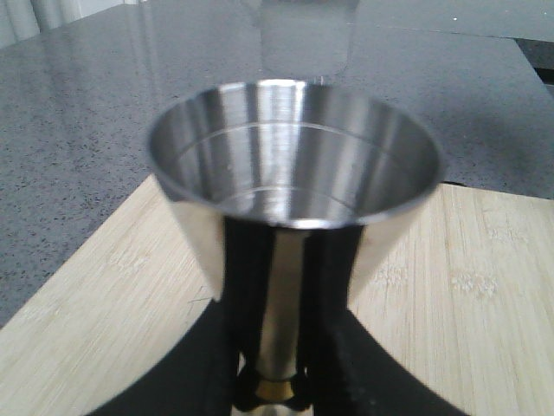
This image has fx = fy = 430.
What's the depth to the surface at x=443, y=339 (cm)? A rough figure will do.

Roughly 18cm from the viewpoint.

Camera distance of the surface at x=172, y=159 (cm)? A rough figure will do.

That's 8cm.

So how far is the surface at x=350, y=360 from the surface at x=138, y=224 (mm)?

approx 178mm

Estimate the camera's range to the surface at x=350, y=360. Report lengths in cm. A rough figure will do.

Roughly 8cm.

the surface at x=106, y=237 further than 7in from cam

Yes

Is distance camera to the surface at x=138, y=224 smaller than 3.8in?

No

